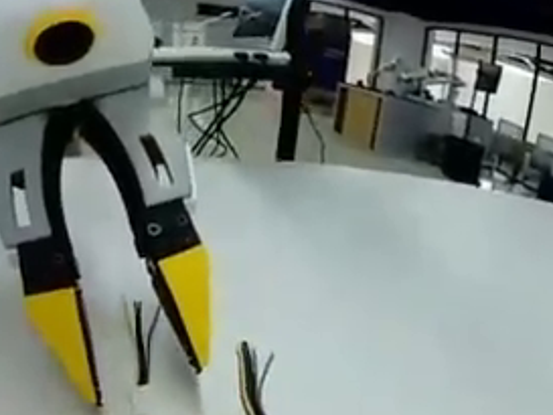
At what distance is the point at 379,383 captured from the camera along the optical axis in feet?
0.682

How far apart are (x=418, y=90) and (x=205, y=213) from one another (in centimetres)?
528.0

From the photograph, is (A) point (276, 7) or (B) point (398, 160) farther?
(B) point (398, 160)

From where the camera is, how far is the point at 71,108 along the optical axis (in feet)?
0.573

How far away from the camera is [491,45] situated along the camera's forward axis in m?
5.355

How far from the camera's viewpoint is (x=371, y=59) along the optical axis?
20.114 ft

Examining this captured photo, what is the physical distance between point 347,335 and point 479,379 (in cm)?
9.0

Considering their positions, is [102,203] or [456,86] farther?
[456,86]

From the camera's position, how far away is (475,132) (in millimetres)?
4817

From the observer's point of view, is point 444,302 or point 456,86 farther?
point 456,86

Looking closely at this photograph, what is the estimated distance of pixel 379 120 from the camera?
15.187 feet

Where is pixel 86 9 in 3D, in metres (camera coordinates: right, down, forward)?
(-0.060, -0.073, 0.127)

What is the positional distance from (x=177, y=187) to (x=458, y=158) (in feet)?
15.555

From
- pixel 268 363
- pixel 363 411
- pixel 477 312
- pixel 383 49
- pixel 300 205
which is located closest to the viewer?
pixel 363 411

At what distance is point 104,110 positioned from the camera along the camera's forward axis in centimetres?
17.2

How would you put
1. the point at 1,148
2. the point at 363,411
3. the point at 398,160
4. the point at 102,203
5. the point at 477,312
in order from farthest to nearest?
the point at 398,160 > the point at 102,203 > the point at 477,312 > the point at 363,411 > the point at 1,148

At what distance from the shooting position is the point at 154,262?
162 mm

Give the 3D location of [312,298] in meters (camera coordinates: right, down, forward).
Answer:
(0.025, 0.059, 0.276)

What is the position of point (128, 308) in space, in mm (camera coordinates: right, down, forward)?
(-85, 58, 230)

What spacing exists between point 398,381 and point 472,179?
462.6 cm

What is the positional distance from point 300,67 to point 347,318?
0.474 m

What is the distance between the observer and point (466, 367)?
0.234 meters

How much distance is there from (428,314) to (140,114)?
0.228 metres
